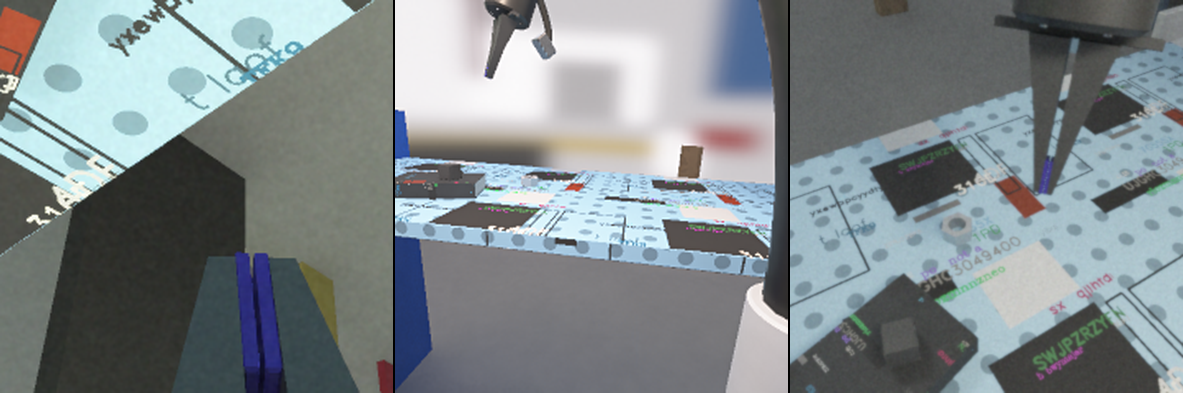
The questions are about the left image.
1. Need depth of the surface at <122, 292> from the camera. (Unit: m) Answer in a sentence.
From the lens, the surface at <122, 292> is about 1.356 metres away.
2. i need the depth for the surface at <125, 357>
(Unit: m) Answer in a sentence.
The range from the camera to the surface at <125, 357> is 1.297 metres.
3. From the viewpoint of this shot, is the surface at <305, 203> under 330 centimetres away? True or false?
true
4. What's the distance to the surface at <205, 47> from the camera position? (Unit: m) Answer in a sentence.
The surface at <205, 47> sits 0.373 metres from the camera.
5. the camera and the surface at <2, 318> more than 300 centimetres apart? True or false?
false
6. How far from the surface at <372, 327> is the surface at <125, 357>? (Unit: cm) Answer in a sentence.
The distance separating the surface at <125, 357> and the surface at <372, 327> is roughly 131.9 centimetres.
